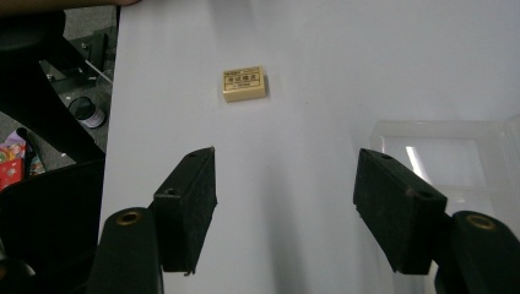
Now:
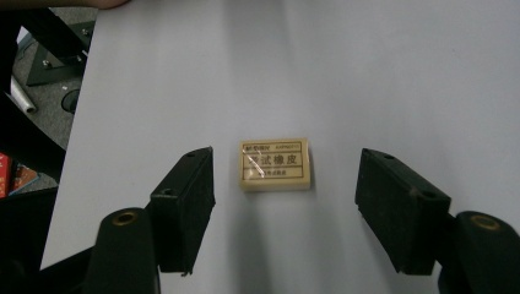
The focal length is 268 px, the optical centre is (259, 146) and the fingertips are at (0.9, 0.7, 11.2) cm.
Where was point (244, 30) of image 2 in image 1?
[223, 14]
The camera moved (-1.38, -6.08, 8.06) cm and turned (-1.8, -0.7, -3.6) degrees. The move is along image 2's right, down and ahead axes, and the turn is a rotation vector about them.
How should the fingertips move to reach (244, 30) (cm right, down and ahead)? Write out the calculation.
In image 1: (223, 14)
Lens distortion: small
Without the rotation = (223, 14) rotated by (1.8, 0.7, 3.6) degrees = (235, 2)
Disparity in y = 2 − 30 = -28 px
Pixels from centre = 2 − 146 = -144 px
Depth = (focal length × move down − pixels from centre × move ahead) / disparity = (268 × (-6.08) − (-144) × 8.06) / (-28) = (-1629.44 − (-1160.64)) / (-28) = -468.8 / (-28) = 16.7 cm
Right of the camera = (x − centre x) × depth / focal length = (244 − 259) × 16.7 / 268 = -0.9 cm
Down from the camera = (y − centre y) × depth / focal length = (30 − 146) × 16.7 / 268 = -7.2 cm
Offset = (right, down, depth) − fingertips = (-0.9, -7.2, 16.7) − (0.9, 0.7, 11.2) = (-1.8, -7.9, 5.5) cm
Between the fingers? no
